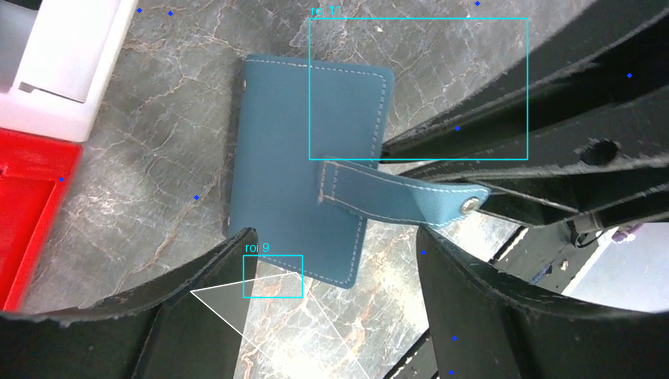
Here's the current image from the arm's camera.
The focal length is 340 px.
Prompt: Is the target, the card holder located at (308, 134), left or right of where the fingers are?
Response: Left.

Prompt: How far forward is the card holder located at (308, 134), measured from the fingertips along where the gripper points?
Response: 4.1 cm.

